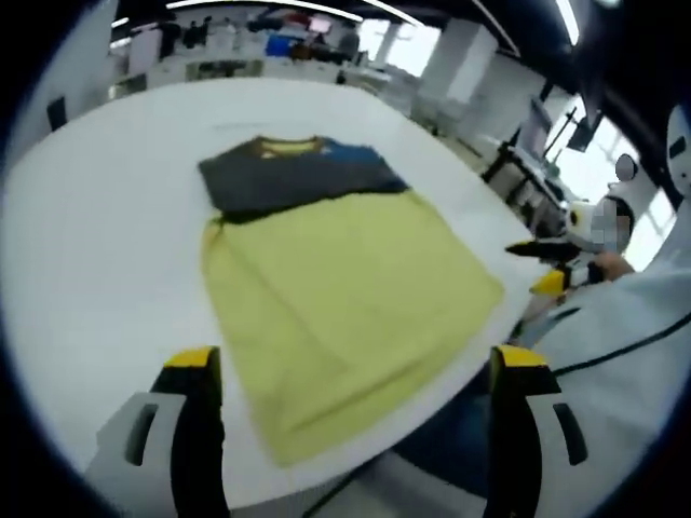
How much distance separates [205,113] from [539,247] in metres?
0.761

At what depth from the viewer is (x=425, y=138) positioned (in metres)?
0.713

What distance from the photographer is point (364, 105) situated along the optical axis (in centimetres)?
76.8

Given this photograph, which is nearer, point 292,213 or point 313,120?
point 292,213

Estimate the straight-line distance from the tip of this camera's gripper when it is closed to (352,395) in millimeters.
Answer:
82

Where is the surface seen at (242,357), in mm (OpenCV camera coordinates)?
(-91, 85, 157)

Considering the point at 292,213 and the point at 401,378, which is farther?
the point at 292,213

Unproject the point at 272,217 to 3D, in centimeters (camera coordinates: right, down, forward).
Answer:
(-9.7, -4.2, 26.0)

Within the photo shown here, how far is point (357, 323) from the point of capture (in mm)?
213

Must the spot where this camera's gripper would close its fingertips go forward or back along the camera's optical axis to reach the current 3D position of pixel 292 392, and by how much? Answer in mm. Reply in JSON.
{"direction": "forward", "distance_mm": 30}

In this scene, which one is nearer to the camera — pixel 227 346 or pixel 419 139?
pixel 227 346

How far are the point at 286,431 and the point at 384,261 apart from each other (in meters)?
0.211

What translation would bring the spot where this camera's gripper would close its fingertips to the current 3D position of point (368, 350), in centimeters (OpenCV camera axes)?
(1.6, 3.9, 7.4)

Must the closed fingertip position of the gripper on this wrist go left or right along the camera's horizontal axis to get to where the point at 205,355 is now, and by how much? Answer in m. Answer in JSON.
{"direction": "left", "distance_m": 0.067}

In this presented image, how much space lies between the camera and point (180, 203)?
22.6cm

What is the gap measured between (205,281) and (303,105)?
60.9 cm

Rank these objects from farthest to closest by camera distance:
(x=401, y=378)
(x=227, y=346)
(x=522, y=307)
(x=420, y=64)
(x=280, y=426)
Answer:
(x=420, y=64)
(x=522, y=307)
(x=401, y=378)
(x=227, y=346)
(x=280, y=426)

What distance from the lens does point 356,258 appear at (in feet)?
0.865

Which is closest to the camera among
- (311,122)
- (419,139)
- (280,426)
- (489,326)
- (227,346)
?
(280,426)

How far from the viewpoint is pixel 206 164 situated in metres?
0.274

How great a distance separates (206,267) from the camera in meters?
0.192

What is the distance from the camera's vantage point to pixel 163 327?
0.142m

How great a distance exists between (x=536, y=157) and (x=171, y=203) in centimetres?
113.1

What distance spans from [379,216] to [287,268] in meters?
0.160

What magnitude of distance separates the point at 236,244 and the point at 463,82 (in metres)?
4.645

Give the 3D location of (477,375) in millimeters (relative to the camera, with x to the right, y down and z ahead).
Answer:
(145, 143, 213)

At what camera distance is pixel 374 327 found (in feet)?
0.708
